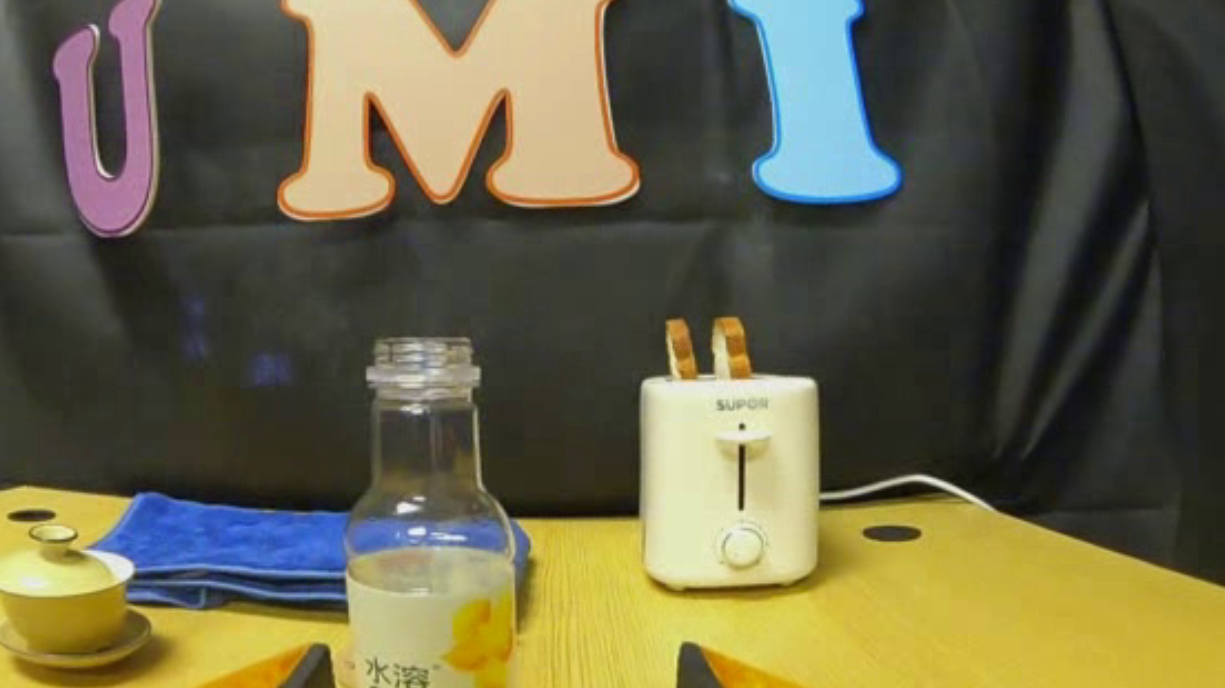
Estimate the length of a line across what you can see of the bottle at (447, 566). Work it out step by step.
Physical size ≈ 5.6 cm
Endpoints: (347, 570), (514, 565)
Size in the image = √((514 − 347)² + (570 − 565)²) = 167 px
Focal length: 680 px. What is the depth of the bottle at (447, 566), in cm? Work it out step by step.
Distance = focal length × physical size ÷ size in the image = 680 × 5.6 ÷ 167 = 22.8 cm
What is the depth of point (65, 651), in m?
0.263
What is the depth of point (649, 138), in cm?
60.5
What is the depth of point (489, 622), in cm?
21.3
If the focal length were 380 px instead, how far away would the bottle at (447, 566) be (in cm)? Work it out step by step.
Distance = focal length × physical size ÷ size in the image = 380 × 5.6 ÷ 167 = 12.7 cm
